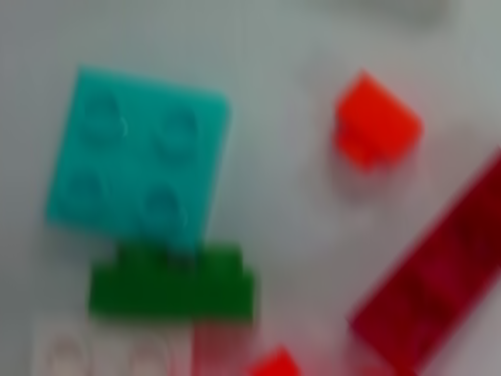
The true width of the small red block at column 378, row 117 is 16 millimetres.
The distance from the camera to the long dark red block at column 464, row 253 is 195 millimetres.
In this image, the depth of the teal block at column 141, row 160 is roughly 203 millimetres.
